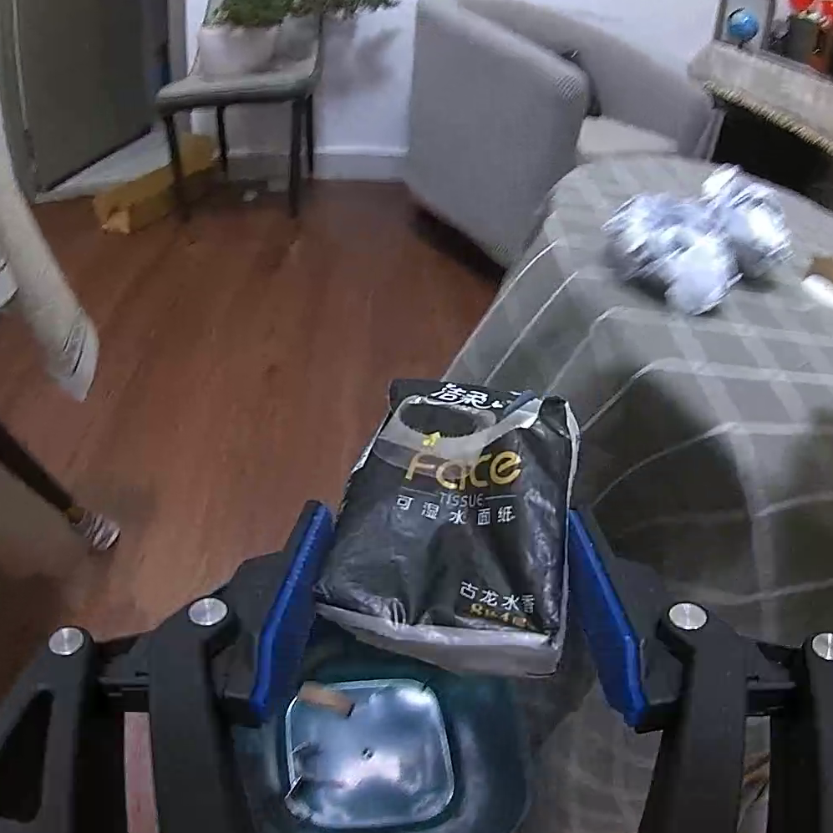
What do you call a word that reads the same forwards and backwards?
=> It is called a palindrome.
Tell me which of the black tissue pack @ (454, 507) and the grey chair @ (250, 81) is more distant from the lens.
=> the grey chair
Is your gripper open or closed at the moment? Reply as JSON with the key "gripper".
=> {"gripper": "open"}
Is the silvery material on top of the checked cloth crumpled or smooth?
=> It is crumpled.
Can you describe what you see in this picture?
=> A gripper with blue pads has a black pack of face tissues between its jaws above a dark teal container, in a room with a wooden floor, grey seating and a surface draped in a checked grey cloth.
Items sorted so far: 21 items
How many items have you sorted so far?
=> You asked for the sorted count, and it is 21 items.
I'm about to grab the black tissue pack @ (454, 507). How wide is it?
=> 0.051 m
